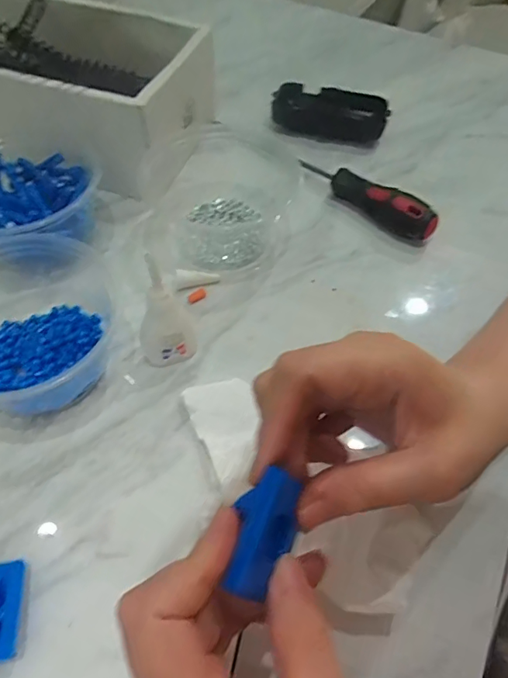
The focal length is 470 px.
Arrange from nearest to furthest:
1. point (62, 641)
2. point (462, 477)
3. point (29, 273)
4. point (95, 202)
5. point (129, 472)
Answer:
point (462, 477), point (62, 641), point (129, 472), point (29, 273), point (95, 202)

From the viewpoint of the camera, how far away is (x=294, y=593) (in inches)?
6.58

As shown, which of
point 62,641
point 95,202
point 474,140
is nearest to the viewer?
point 62,641

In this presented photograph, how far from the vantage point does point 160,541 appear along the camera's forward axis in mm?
257

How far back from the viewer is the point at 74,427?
0.289 metres

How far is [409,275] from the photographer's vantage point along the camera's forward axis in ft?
1.215

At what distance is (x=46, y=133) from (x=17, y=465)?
25.1cm

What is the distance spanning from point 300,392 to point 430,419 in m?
0.059

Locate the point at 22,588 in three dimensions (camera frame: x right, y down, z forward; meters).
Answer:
(-0.115, 0.124, 0.233)

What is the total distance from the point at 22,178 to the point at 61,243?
68 millimetres

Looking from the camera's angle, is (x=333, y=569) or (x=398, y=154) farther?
(x=398, y=154)

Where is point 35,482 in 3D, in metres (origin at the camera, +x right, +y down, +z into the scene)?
(-0.125, 0.083, 0.269)

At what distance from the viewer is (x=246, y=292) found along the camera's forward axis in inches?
14.08

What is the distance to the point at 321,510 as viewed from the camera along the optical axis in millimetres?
183

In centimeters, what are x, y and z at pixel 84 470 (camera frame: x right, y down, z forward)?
(-9.9, 7.6, 27.3)

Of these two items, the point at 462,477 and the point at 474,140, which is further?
the point at 474,140

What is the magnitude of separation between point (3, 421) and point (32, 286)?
0.351 ft

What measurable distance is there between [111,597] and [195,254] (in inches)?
9.39

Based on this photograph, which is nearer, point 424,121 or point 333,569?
point 333,569

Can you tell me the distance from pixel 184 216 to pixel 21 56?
225mm

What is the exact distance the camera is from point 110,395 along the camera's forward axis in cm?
30.5

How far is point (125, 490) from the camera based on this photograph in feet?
0.884

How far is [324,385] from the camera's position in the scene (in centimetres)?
17.6
